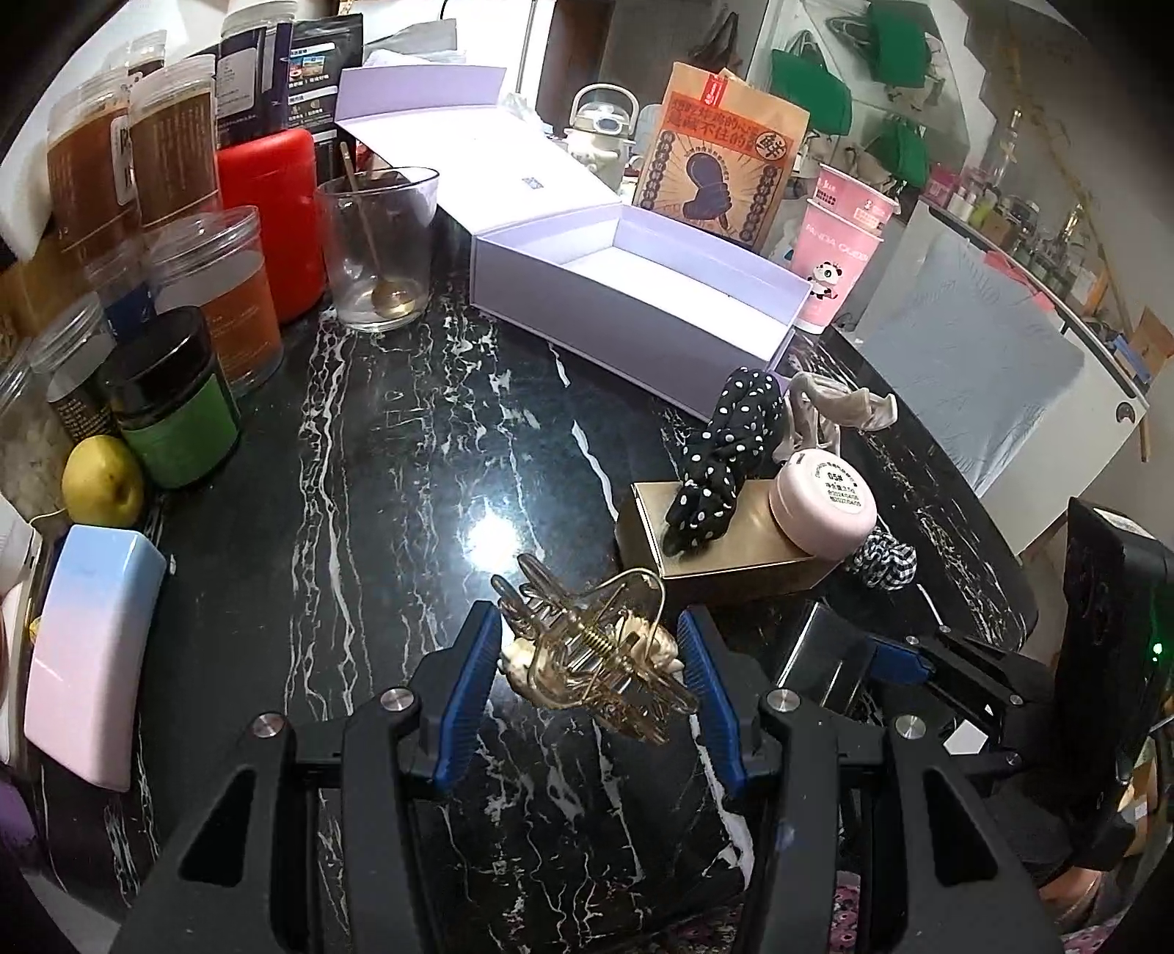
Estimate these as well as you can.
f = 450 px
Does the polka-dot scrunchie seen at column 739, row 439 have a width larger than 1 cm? yes
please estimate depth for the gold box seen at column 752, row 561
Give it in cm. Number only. 17.0
